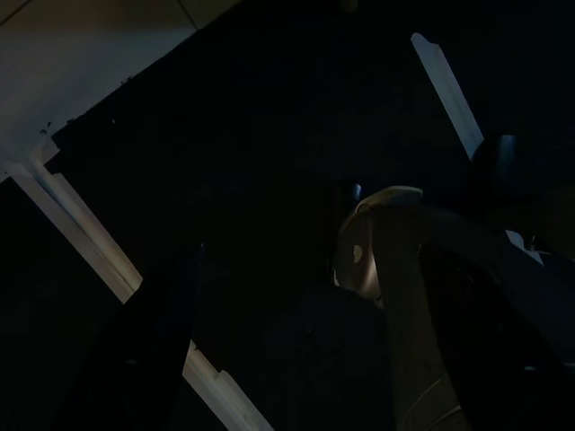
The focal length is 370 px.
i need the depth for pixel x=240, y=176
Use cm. 62 cm
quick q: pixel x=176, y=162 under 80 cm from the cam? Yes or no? yes
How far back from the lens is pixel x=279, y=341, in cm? 66 cm
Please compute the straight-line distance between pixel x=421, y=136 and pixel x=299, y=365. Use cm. 46 cm
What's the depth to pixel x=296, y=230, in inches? 25 in
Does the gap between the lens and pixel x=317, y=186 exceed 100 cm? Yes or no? no
